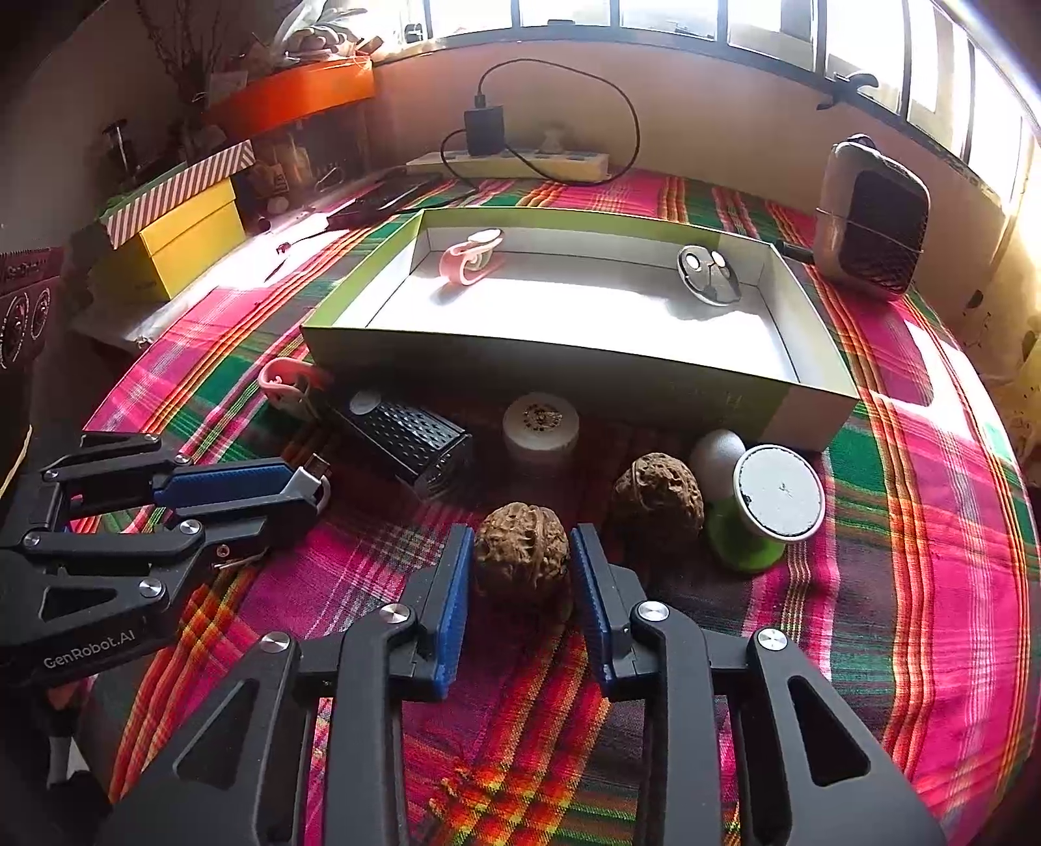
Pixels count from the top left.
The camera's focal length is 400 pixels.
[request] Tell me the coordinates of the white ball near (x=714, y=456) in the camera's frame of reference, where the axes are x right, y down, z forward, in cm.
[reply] (6.5, 0.7, 12.1)
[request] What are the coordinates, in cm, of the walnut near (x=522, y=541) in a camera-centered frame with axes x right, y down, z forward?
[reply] (0.1, 2.9, 10.7)
